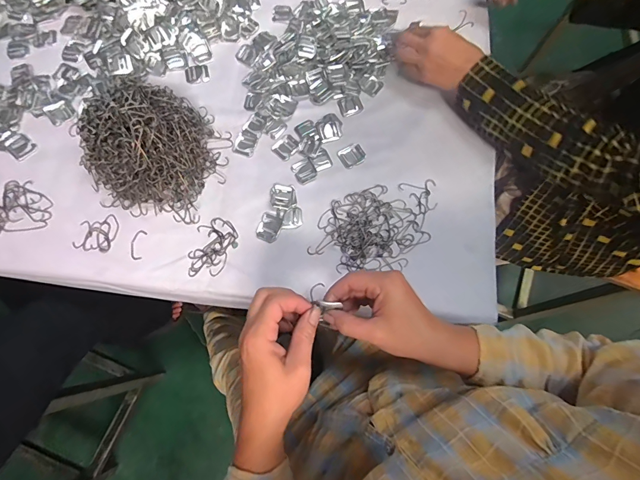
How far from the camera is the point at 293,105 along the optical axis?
21.20 inches

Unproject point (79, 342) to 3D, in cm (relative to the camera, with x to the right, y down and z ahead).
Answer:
(-39.2, 16.7, 58.6)

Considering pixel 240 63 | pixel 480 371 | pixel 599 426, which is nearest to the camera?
pixel 599 426

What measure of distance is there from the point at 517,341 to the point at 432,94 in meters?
0.380

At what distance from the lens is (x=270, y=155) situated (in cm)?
51.9

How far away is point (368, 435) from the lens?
339 millimetres

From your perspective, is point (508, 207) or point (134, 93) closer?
point (134, 93)

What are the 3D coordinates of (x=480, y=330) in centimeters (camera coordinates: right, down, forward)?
(15.7, 8.8, 35.0)

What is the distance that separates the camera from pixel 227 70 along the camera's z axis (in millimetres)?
556

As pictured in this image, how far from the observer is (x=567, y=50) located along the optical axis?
4.270 ft

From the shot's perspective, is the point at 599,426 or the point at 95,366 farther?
the point at 95,366

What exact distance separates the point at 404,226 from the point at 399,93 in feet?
0.703

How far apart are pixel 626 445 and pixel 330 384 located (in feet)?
1.217

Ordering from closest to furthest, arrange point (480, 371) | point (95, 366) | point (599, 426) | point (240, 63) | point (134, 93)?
point (599, 426)
point (480, 371)
point (134, 93)
point (240, 63)
point (95, 366)

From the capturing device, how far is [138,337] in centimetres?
110.9

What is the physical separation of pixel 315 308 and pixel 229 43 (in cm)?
46.3

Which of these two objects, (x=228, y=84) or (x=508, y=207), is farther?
(x=508, y=207)

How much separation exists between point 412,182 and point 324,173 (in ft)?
0.420

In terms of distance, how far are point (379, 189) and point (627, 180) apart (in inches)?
10.87

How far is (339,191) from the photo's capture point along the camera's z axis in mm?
506

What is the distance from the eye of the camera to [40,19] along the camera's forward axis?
1.844 feet

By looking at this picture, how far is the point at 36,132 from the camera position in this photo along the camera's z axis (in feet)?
1.662

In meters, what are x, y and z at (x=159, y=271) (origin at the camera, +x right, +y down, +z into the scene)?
(-0.208, 0.040, 0.464)
